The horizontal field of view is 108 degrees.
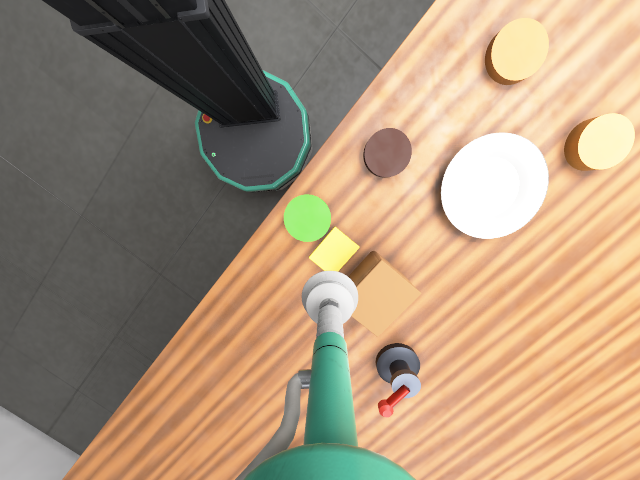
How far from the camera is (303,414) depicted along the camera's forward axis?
1.960 feet

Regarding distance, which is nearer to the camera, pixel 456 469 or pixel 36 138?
pixel 456 469

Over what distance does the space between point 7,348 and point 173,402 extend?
2.233 metres

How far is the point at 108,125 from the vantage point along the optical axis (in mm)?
1371

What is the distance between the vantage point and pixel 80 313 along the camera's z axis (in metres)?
1.625

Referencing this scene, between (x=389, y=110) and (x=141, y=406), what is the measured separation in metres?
0.930

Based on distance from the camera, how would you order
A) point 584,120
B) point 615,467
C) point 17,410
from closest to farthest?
point 584,120
point 615,467
point 17,410

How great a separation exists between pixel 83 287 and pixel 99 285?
0.117 meters

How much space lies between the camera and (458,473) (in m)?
0.615

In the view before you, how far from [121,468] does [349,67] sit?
1.838 meters

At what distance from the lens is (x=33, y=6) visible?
126.5 centimetres

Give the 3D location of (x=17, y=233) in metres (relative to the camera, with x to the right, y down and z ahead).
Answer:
(-1.982, -0.043, 1.527)

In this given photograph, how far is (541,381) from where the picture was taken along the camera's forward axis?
1.812ft

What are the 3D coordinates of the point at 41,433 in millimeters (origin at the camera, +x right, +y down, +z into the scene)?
(-2198, 1527, 1839)

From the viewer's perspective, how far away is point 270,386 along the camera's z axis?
1.919 feet

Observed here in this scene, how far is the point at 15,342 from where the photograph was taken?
1694 mm

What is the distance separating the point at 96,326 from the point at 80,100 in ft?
4.785

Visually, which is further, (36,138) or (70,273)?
(70,273)

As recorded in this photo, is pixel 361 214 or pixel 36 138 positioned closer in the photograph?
pixel 361 214

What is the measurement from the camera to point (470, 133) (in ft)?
1.487

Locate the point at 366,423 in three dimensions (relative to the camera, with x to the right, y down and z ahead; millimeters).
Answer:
(119, 469, 595)

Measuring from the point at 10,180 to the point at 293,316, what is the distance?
7.082ft

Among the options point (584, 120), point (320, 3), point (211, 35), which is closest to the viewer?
point (584, 120)
